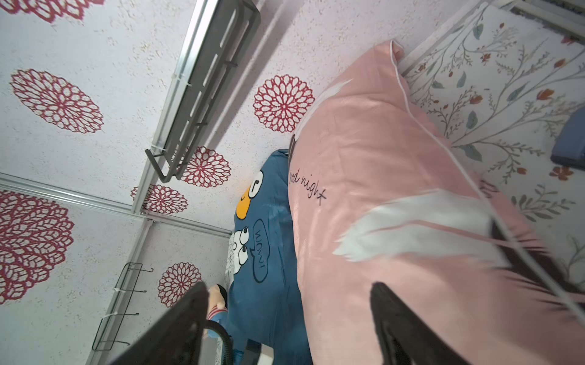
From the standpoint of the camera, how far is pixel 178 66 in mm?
437

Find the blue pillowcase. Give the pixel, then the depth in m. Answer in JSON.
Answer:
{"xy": [269, 284], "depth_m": 0.506}

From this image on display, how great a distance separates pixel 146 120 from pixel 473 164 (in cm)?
73.9

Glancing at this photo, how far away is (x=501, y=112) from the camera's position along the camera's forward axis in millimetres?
304

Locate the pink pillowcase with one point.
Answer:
(395,158)

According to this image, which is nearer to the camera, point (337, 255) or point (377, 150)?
point (337, 255)

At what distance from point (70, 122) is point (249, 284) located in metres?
0.642

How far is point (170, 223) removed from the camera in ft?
3.089

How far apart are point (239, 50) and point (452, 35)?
0.418 metres

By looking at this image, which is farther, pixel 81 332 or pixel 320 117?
pixel 81 332

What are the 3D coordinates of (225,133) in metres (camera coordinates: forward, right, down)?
(0.626, -0.200, -0.129)

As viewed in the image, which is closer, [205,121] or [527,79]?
[527,79]

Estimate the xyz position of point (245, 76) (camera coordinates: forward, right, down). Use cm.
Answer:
(50.1, -11.0, -23.6)

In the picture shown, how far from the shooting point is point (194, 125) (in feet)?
1.430

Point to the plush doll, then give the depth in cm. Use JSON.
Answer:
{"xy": [218, 300], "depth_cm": 76.8}

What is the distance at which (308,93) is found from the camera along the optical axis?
0.546 meters

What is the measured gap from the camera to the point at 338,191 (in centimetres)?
31.4

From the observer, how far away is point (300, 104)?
56.7 cm

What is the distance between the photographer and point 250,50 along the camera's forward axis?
1.501 ft

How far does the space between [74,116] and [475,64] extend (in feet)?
3.002
